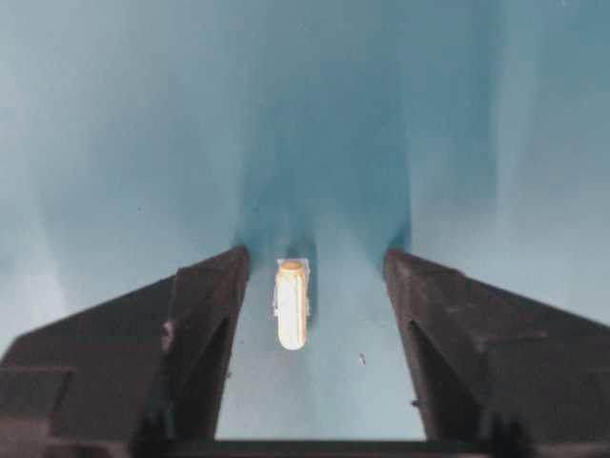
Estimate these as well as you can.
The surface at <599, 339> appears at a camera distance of 0.090 m.
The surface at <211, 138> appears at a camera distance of 0.155 m.
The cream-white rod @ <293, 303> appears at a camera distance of 0.164 m.
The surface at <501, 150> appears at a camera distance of 0.156 m.
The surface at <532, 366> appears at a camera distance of 0.083 m.
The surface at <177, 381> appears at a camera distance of 0.099 m.
